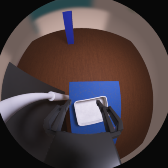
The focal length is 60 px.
Q1. Could you estimate how far the bin at 89,110 is from the camera, in meters? Reply in plain English.
A1. About 0.44 m from the camera.

Q2. Compute the depth of the spot at pixel 136,101 in camera coordinates. Report lengths in meters. Reply in plain English.
A2. I'd say 1.32 m.

Q3. Identify whichever of the spot at pixel 88,77 and the spot at pixel 102,90 lies farther from the camera. Reply in plain English.
A3. Probably the spot at pixel 88,77.

